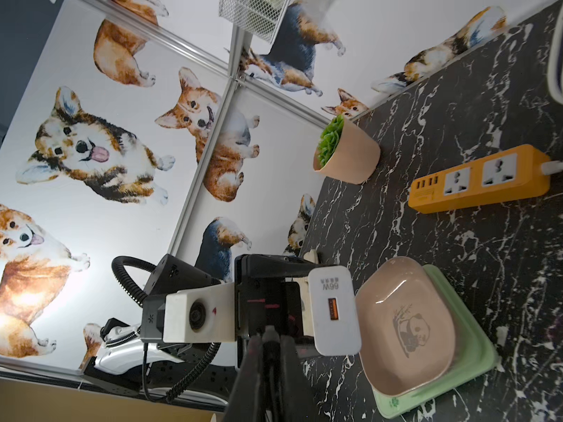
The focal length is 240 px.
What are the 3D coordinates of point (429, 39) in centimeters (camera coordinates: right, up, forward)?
(29.1, 31.6, 47.8)

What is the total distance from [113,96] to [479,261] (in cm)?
97.3

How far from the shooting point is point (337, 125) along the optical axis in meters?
0.529

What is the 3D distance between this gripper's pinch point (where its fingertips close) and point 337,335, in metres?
0.064

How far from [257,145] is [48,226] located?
690 millimetres

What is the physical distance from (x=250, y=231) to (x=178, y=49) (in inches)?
24.08

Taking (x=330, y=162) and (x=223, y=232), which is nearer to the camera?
(x=330, y=162)

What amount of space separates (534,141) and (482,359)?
24.8cm

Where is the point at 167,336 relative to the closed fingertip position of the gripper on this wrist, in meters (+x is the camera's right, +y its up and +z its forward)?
(-0.072, -0.023, 0.055)

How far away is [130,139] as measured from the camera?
747mm

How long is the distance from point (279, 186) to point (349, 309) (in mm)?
759

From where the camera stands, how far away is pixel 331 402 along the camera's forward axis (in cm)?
46.1

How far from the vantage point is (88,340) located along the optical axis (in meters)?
0.726

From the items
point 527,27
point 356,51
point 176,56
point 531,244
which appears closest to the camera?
point 531,244

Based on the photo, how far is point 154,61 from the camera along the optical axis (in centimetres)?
76.1

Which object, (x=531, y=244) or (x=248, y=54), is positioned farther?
(x=248, y=54)

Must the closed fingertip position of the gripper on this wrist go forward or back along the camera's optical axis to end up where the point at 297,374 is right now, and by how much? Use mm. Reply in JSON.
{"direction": "back", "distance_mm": 22}

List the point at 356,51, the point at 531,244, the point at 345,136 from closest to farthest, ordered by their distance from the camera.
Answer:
the point at 531,244 → the point at 345,136 → the point at 356,51

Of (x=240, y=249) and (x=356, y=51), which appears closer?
(x=356, y=51)

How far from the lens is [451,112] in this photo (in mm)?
427

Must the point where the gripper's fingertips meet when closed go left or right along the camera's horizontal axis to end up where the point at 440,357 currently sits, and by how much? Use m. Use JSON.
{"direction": "right", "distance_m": 0.182}

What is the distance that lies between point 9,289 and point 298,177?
953 millimetres

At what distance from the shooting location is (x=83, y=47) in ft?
2.327

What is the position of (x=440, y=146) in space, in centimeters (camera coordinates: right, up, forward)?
(27.9, 10.6, 42.5)

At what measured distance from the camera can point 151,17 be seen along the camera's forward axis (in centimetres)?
71.5

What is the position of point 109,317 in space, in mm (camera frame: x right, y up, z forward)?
(-552, -318, 740)

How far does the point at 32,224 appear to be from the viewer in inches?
26.76
